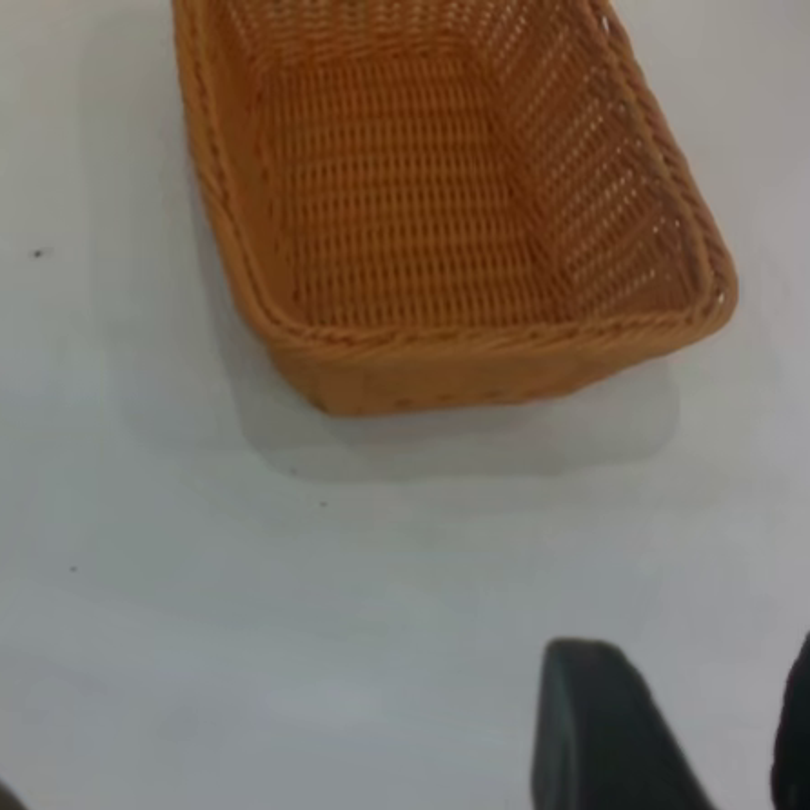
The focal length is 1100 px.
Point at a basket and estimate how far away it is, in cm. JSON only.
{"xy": [471, 336], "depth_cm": 40.1}
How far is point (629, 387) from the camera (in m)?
0.507
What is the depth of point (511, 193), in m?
0.556
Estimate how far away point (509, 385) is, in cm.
44.9
